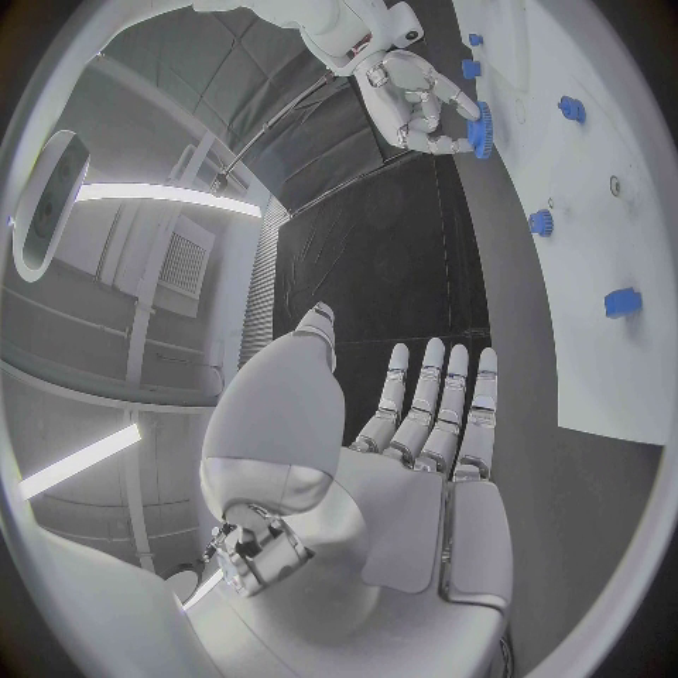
<question>Estimate the camera's range to the spot at (x=178, y=430).
(A) 173.8 centimetres
(B) 249.8 centimetres</question>
<answer>A</answer>
<question>What's the range from the camera to the spot at (x=229, y=326)?
(A) 133.7 centimetres
(B) 200.0 centimetres</question>
<answer>B</answer>
<question>Does the gap between the lens and the spot at (x=324, y=185) exceed 200 centimetres?
(A) No
(B) Yes</question>
<answer>A</answer>
<question>Can you estimate how far the spot at (x=383, y=154) is from the spot at (x=324, y=185)?
(A) 66.0 centimetres
(B) 44.9 centimetres
(C) 96.9 centimetres</question>
<answer>B</answer>
